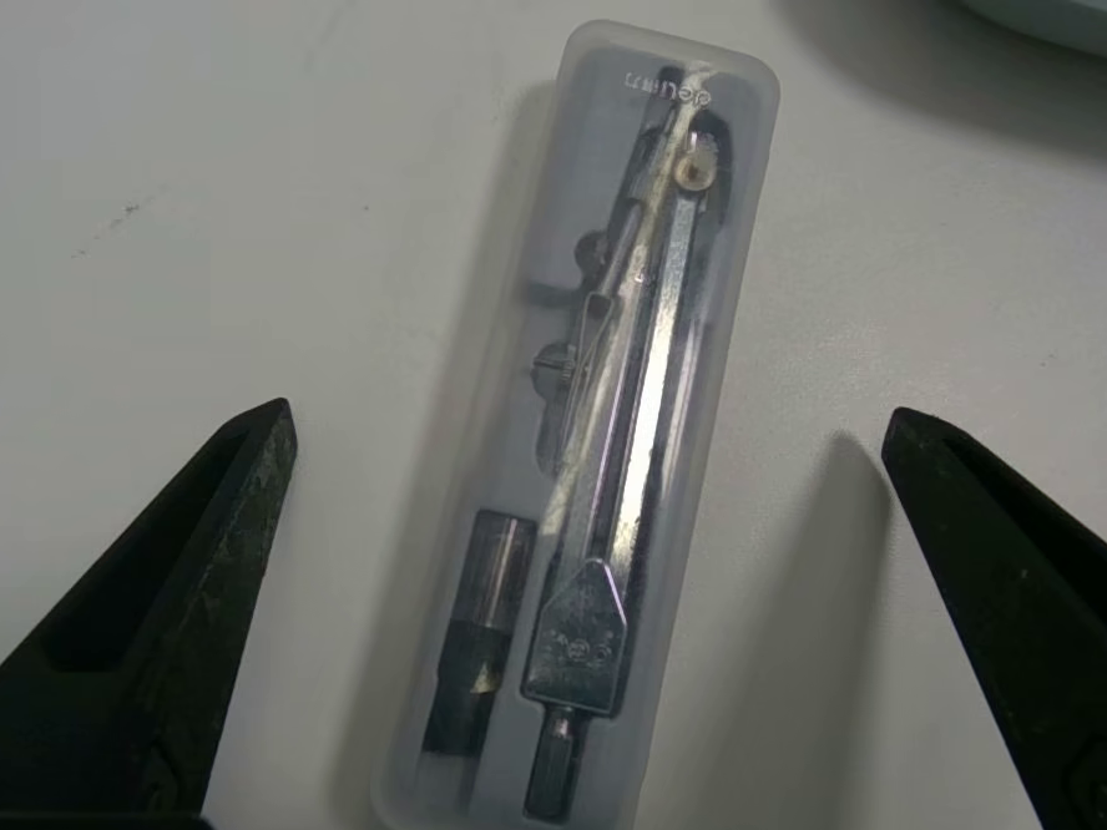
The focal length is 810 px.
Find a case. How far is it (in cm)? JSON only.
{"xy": [510, 770], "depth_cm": 11.7}
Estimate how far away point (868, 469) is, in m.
0.14
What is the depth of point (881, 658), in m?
0.13
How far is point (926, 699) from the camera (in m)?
0.13
